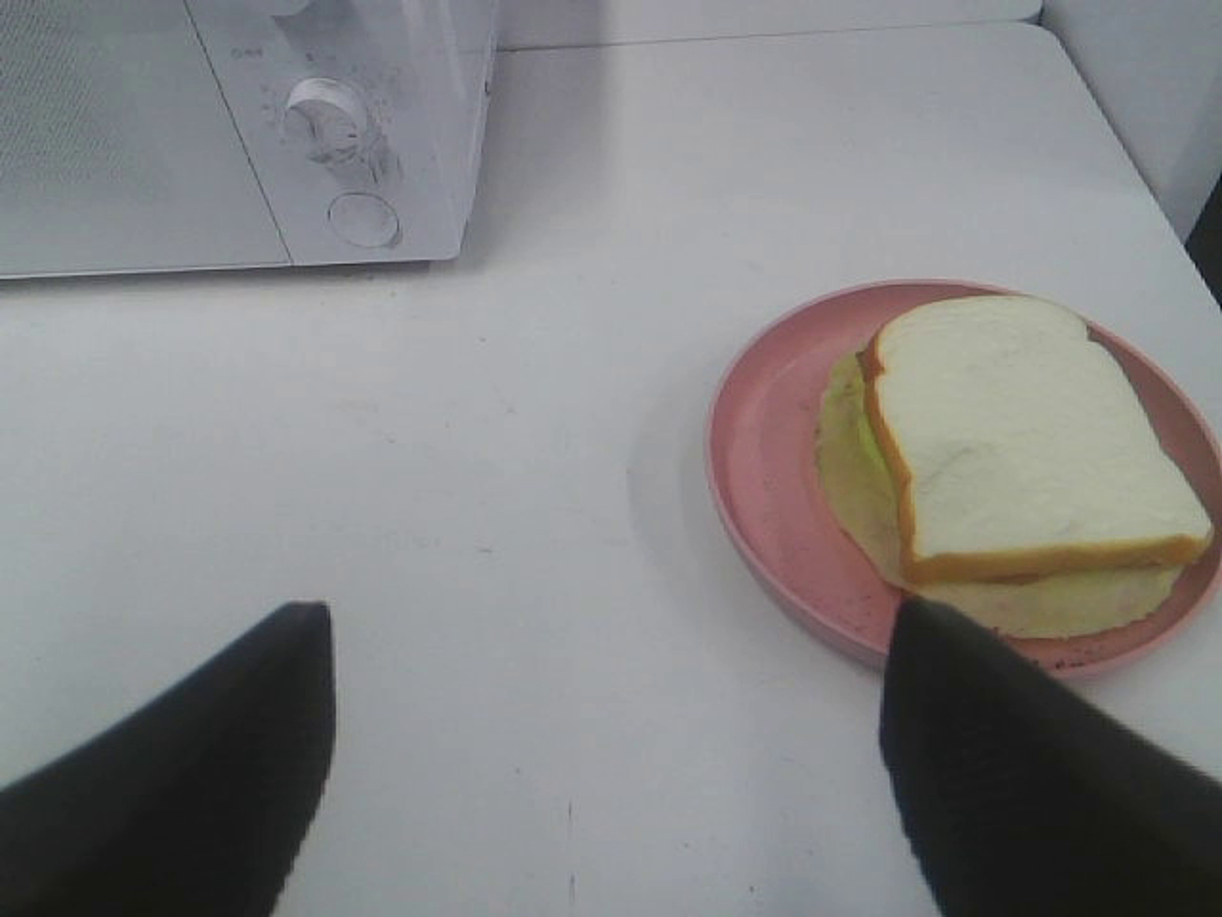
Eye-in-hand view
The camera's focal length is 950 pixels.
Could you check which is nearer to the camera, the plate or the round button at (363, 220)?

plate

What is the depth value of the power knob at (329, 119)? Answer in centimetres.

43.4

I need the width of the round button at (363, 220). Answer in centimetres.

3.6

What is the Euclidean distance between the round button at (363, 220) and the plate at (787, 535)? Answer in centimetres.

27.2

